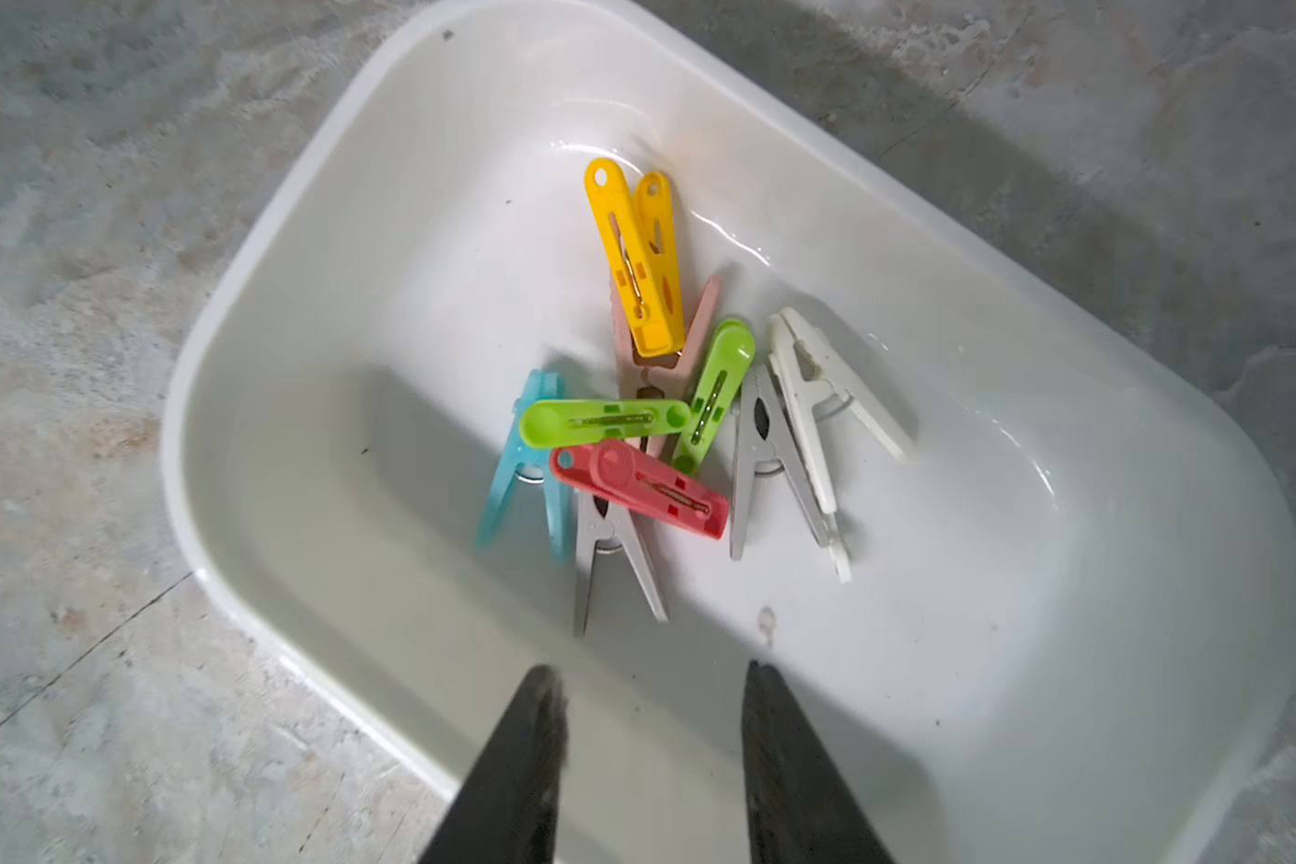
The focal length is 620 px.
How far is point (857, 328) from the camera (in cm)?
20.2
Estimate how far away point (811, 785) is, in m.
0.070
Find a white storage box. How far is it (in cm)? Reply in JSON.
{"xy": [333, 261], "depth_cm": 17.1}
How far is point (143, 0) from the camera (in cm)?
22.1
